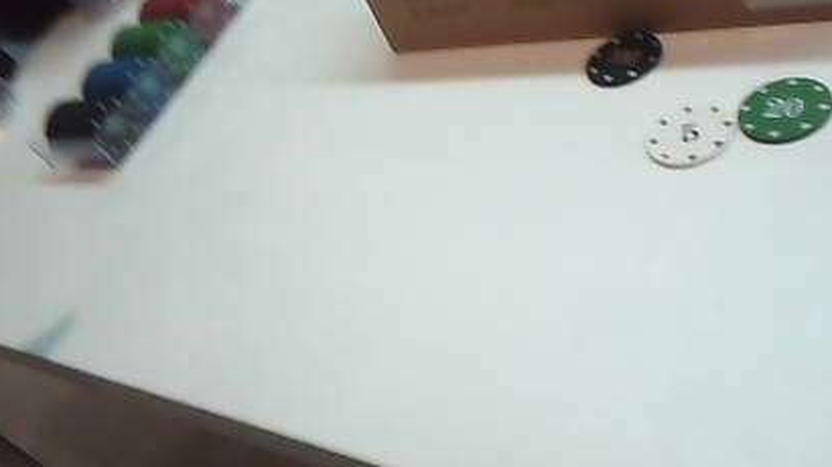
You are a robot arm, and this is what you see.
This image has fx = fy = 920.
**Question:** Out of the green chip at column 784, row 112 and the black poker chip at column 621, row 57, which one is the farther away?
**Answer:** black poker chip

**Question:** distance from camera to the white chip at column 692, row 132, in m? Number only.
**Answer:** 0.41

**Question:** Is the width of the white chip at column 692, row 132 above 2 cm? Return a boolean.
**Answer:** true

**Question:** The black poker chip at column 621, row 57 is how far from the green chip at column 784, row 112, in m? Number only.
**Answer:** 0.10

